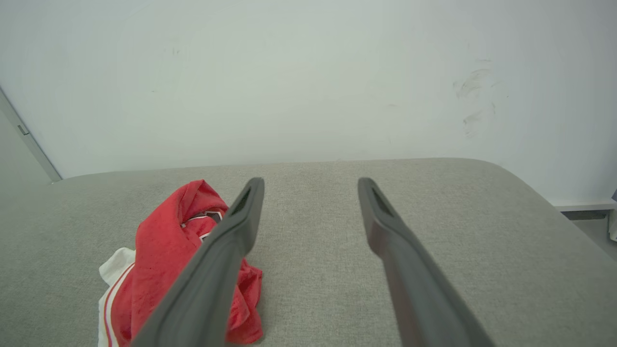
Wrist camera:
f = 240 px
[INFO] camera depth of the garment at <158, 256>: 18.9 centimeters.
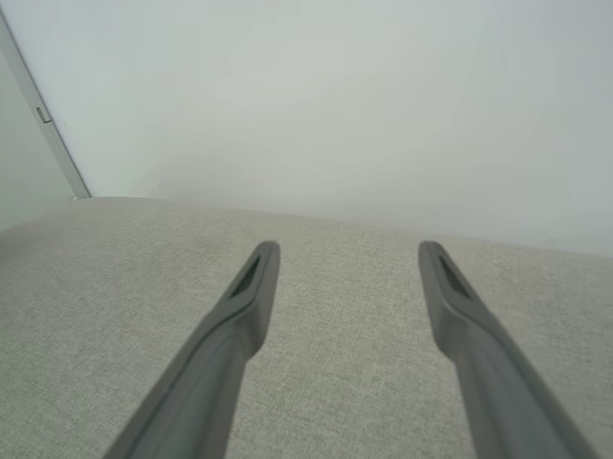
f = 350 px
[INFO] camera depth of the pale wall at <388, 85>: 47.4 centimeters.
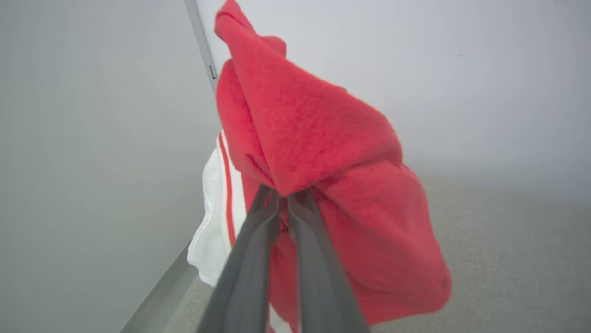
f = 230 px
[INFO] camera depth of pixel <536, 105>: 38.3 centimeters.
